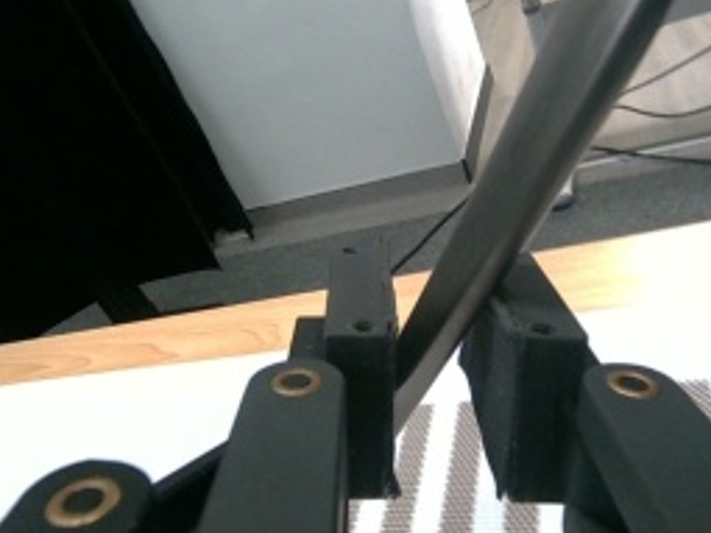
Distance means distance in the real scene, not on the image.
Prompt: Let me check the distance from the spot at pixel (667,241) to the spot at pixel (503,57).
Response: 7.9 feet

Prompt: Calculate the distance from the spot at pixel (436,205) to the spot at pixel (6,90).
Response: 3.6 feet

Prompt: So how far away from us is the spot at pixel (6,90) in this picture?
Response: 4.3 feet

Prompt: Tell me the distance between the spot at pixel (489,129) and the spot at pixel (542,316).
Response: 6.7 feet

